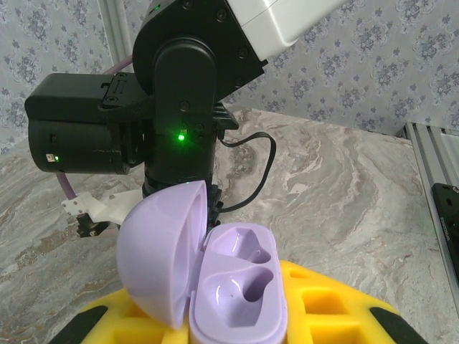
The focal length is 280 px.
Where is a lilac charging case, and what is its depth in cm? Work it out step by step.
Location: (224, 275)
Edge pixels: (117, 262), (279, 262)
Size in the image = 279 − 117 = 162 px
True size ≈ 4.0 cm
Distance from the camera = focal length × true size / size in the image = 280 × 4.0 / 162 = 6.9 cm
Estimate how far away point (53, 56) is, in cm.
58.0
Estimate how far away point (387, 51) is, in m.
0.555
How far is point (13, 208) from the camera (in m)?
0.401
